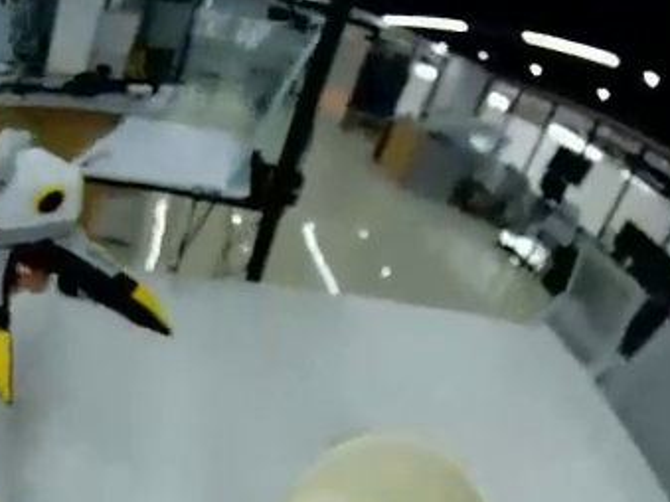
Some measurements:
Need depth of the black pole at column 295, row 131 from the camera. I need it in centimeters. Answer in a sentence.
The camera is 70.3 cm from the black pole at column 295, row 131.
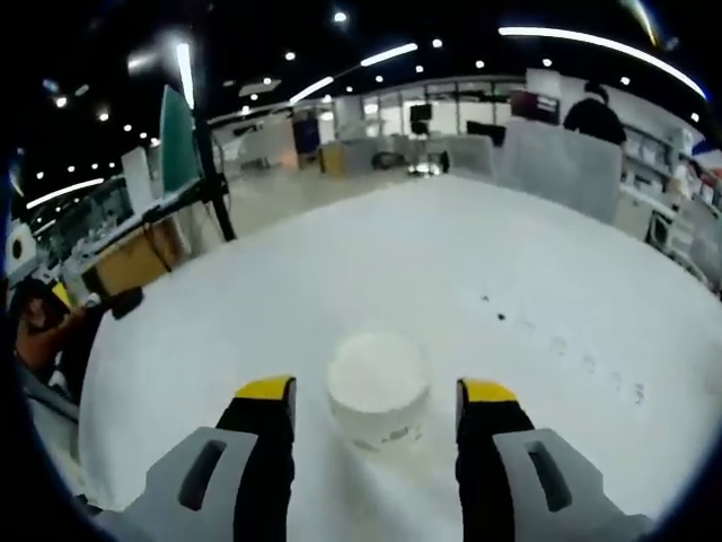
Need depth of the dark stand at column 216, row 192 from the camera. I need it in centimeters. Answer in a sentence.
The camera is 49.5 cm from the dark stand at column 216, row 192.
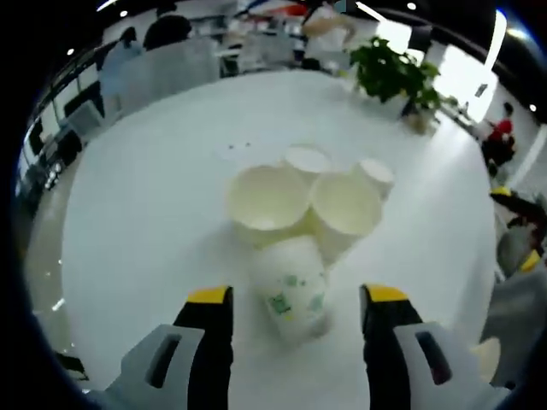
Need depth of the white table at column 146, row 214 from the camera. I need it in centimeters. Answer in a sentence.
The camera is 21.4 cm from the white table at column 146, row 214.
